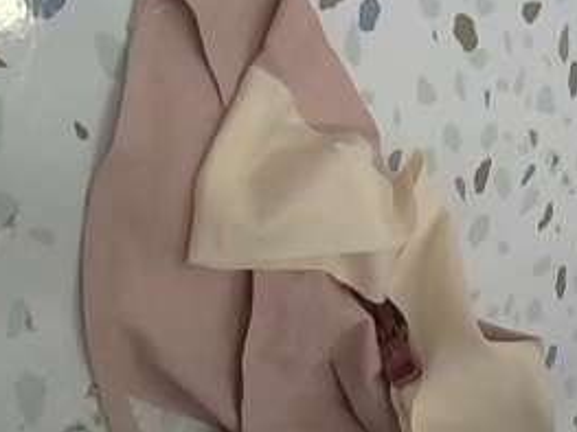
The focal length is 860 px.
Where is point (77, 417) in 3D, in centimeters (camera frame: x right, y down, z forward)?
(-6.9, 6.6, 28.1)

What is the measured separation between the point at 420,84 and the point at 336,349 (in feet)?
0.435

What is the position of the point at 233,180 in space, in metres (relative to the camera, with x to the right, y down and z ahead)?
(-0.019, -0.012, 0.312)

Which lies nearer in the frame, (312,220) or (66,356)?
(66,356)

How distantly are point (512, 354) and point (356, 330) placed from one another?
0.062 metres

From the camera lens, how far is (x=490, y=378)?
0.323m

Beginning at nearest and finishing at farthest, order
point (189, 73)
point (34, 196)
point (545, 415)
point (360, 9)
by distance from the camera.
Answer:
point (34, 196) → point (189, 73) → point (545, 415) → point (360, 9)

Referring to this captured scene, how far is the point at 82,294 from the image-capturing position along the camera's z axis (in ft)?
0.918

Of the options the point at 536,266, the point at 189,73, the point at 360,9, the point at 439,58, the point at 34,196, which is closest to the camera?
the point at 34,196

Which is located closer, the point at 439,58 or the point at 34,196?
the point at 34,196

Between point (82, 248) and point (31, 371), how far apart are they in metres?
0.041

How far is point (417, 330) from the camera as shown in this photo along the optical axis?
0.340 metres

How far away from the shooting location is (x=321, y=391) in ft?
1.131

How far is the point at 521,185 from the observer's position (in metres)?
0.464

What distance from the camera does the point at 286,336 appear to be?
32.5 cm

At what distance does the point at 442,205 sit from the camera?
0.380 m

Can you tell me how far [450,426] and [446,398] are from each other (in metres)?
0.011

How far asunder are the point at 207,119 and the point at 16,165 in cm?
7.3

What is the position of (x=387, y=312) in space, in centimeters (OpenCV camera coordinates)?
(4.1, 4.0, 35.2)

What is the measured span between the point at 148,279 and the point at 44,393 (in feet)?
0.165

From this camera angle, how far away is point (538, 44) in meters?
0.464

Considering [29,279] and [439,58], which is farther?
[439,58]

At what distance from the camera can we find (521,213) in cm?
46.7
